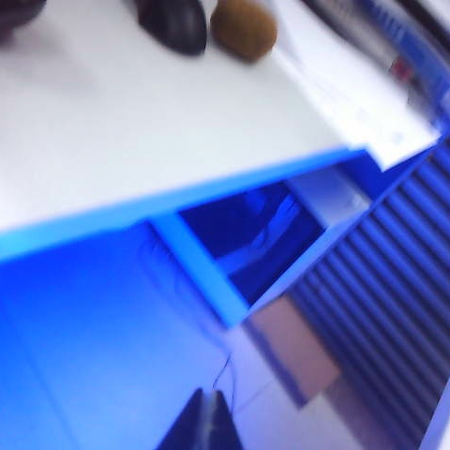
[request] how much to nudge the hand left or right for the all-black matte wired mouse @ (x=176, y=22)
(Unit: centimetres) Use signs: + is right.
[reply] -5.9
[request] gripper cam: up or down to line up with the all-black matte wired mouse @ (x=176, y=22)?
[reply] up
[request] you need to point at the brown fuzzy kiwi - up or down in your camera picture?
[reply] up
[request] Distance from the jaw tips to the all-black matte wired mouse @ (x=176, y=22) along the approach axis? (Unit: centimetres)
[reply] 35.2
